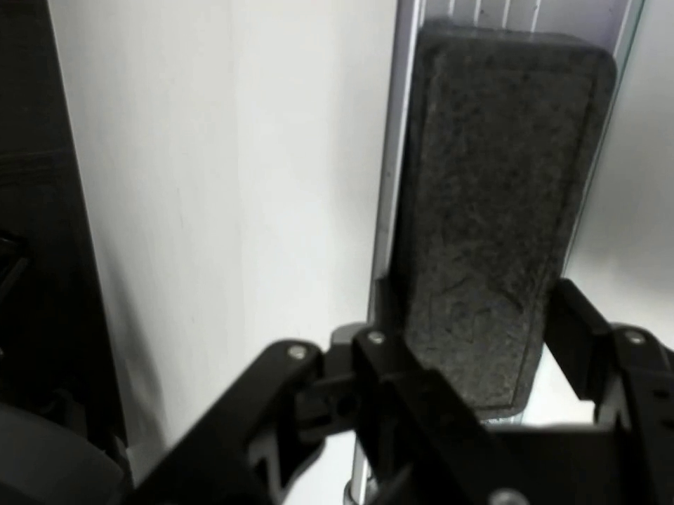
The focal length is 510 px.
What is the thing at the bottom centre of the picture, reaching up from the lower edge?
A black robot gripper
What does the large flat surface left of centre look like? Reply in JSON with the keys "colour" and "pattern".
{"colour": "white", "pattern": "plain"}
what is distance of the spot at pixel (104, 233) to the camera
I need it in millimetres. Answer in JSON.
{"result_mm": 1012}
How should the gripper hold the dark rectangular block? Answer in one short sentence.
Close the fingers on its two long sides and grip it firmly before lifting.
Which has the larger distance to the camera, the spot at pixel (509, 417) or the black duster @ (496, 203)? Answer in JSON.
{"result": "spot at pixel (509, 417)"}
